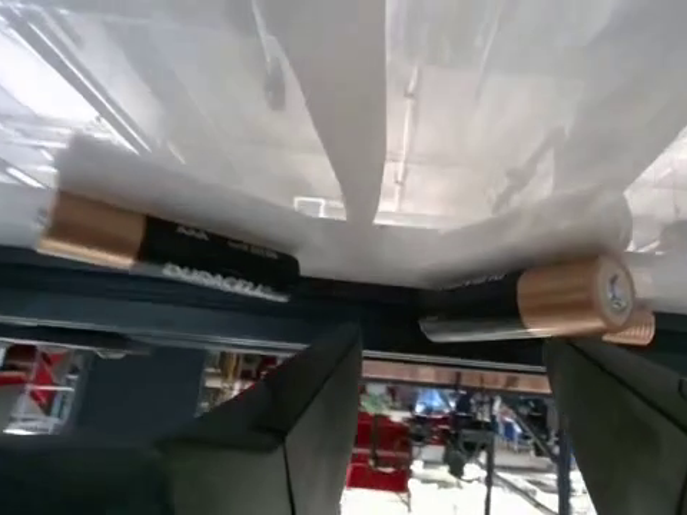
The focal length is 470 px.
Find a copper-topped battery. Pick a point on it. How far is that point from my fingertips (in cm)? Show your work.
Where the fingertips would meet: pixel (450, 343), depth ≈ 11.0 cm
Copper-topped battery: pixel (567, 299), depth ≈ 8.1 cm
Ahead = object depth − fingertip depth = 8.1 − 11.0 = -2.9 cm
Right of the fingertips ≈ 1.8 cm
Down from the fingertips ≈ -1.3 cm
Straight-line distance = √(ahead² + right² + down²) = √((-2.9)² + 1.8² + (-1.3)²) = 3.7 cm
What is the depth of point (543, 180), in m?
0.060
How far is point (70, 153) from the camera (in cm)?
6.3
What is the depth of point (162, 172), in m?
0.067
